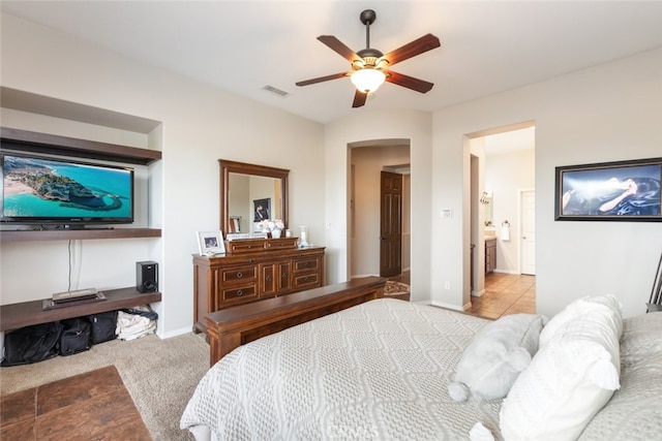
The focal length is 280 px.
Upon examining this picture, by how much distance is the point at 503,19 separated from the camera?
7.62 ft

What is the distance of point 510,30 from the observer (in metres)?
2.46

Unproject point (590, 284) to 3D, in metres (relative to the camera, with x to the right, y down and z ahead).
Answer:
(2.84, 0.70, 3.09)

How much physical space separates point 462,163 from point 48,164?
484 cm

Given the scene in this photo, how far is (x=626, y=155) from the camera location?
288cm

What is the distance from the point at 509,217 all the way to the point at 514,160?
4.59ft

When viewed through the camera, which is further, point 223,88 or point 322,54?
point 223,88

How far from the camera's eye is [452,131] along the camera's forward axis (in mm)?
4191

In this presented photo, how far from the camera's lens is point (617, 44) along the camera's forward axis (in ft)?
8.78

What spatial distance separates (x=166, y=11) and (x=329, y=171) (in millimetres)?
2998

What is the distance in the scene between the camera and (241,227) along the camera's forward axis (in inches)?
149

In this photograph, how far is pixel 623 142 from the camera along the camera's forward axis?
290 centimetres

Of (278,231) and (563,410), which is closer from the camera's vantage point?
(563,410)

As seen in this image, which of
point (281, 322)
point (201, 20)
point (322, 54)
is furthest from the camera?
point (322, 54)

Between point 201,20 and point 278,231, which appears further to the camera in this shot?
point 278,231

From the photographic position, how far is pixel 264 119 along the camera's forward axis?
4.06 meters

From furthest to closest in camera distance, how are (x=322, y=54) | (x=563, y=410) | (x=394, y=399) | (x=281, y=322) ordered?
(x=322, y=54) > (x=281, y=322) > (x=394, y=399) > (x=563, y=410)

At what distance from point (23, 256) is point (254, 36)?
314 cm

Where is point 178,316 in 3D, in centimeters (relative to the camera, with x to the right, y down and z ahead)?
(-177, 111, 326)

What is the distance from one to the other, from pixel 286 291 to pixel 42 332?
2.36 metres

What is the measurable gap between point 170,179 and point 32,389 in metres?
2.11

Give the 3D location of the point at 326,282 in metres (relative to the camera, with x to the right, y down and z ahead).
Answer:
(-0.08, 1.04, 4.72)

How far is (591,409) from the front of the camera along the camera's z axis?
722 mm
